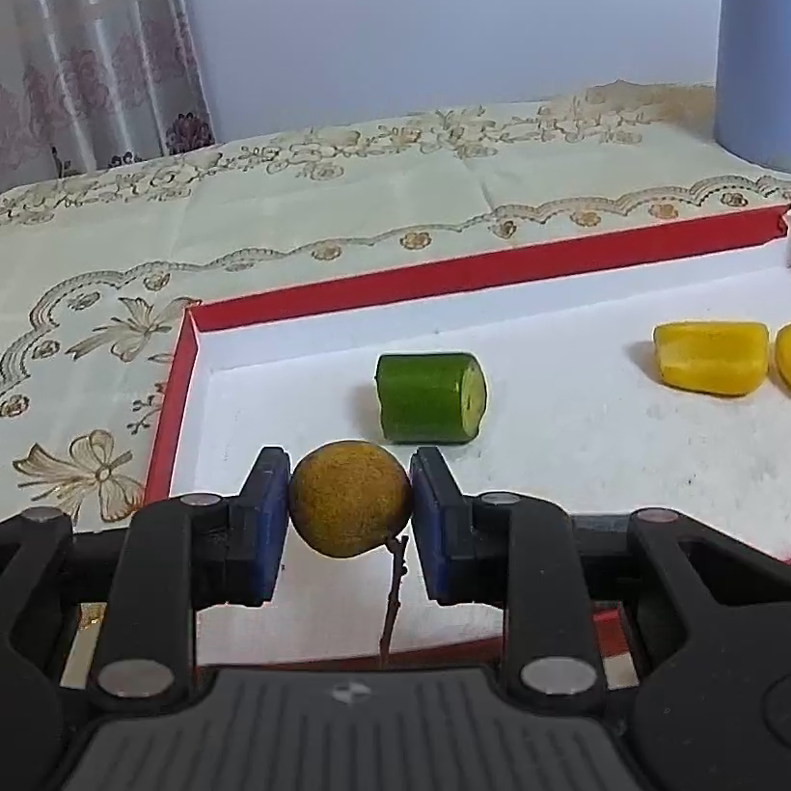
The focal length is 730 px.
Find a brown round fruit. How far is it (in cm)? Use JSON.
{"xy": [352, 484], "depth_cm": 12.9}
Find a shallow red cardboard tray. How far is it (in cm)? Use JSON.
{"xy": [700, 236], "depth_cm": 32.6}
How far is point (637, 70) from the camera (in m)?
1.10
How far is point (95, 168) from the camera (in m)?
1.22
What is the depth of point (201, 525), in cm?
9.9
